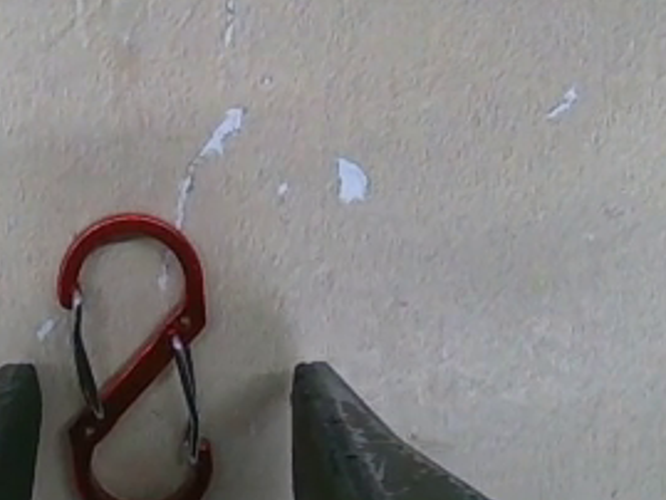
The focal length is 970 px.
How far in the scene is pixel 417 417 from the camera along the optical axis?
0.542ft

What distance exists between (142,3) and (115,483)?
0.251ft

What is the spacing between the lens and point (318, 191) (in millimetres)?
154

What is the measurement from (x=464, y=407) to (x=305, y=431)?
4.5 cm

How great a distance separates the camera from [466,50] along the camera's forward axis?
15.5 cm

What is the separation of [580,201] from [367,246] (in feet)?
0.120

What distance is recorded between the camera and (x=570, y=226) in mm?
165

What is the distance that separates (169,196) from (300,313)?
0.029 metres

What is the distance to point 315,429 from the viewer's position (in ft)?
0.397

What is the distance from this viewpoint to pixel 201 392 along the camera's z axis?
0.155m

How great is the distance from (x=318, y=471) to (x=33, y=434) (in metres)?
0.048

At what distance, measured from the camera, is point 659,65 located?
0.163 metres

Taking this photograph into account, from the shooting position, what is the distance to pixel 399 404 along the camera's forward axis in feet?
0.538

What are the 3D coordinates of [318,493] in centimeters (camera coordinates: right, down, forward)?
(-0.2, 3.0, 11.8)

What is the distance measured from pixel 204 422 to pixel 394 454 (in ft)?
0.190

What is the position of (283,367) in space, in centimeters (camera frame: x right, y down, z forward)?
(-0.8, 1.9, 15.8)

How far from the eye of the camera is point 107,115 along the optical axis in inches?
5.64

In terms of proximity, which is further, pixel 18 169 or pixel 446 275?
pixel 446 275

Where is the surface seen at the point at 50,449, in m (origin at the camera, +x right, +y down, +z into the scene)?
(-0.045, 0.032, 0.151)
